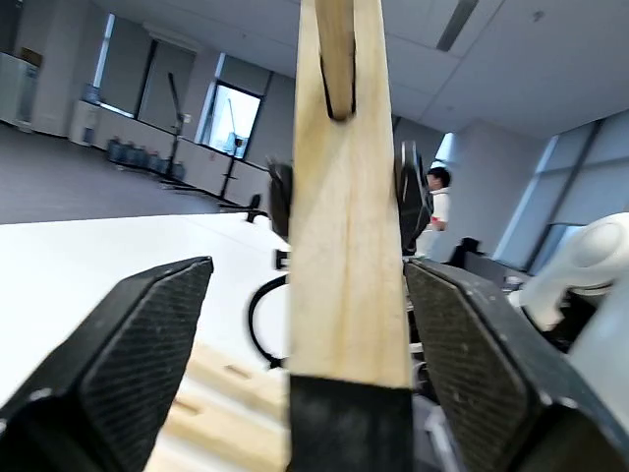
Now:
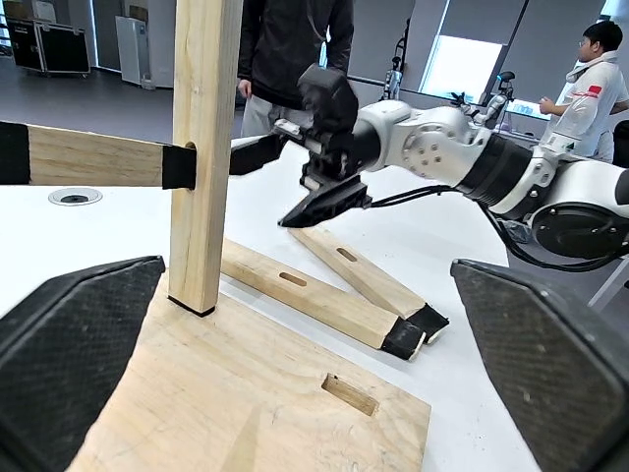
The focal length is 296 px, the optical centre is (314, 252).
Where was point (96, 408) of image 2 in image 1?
on the gripper
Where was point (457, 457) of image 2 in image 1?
out of view
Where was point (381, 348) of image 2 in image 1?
out of view
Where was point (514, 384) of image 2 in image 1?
on the gripper
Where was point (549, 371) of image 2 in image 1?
on the gripper
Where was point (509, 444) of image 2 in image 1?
out of view
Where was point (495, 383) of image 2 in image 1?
on the gripper
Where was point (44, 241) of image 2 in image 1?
out of view
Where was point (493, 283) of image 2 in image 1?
on the gripper
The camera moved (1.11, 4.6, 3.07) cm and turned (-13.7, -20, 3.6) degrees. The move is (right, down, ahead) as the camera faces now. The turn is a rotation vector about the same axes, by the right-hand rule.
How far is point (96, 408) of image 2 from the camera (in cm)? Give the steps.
In image 1: it moves with the camera, so can't triangulate
Depth ≈ 6.8 cm
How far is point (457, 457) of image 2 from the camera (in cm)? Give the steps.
In image 1: out of view, so can't triangulate
Depth ≈ 19.3 cm
